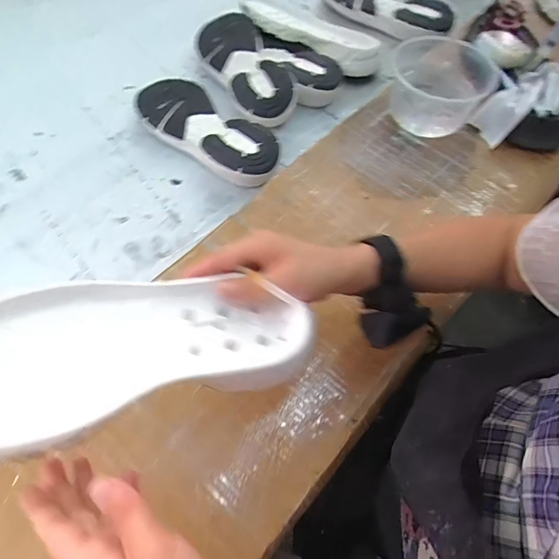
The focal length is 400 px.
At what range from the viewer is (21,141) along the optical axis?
58.1 centimetres

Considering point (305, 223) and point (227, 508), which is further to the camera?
point (305, 223)

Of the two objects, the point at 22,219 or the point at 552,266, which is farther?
the point at 22,219

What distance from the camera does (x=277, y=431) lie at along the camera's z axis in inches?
14.88

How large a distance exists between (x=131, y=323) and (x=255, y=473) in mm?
184

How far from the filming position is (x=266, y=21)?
2.255 feet

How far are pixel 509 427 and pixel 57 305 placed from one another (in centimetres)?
35.8

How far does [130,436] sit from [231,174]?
0.331 metres

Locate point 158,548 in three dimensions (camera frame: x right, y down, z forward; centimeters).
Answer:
(-6.2, 13.8, 20.5)

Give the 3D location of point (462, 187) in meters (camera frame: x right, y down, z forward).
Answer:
(0.241, -0.121, 0.528)

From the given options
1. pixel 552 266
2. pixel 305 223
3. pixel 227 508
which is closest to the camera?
pixel 552 266

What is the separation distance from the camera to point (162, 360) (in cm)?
27.5

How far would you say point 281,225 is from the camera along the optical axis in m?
0.486

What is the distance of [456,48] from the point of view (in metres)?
0.564

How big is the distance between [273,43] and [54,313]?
2.056ft

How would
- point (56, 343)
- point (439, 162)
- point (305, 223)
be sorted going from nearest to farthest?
point (56, 343) < point (305, 223) < point (439, 162)

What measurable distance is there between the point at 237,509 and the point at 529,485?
23.0cm

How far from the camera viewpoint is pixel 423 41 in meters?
0.558

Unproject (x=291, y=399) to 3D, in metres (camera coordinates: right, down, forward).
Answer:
(0.011, 0.116, 0.390)

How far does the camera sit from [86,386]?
0.810ft

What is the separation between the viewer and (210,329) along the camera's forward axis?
298 mm

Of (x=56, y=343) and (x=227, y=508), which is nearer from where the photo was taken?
(x=56, y=343)

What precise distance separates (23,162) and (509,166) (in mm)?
669
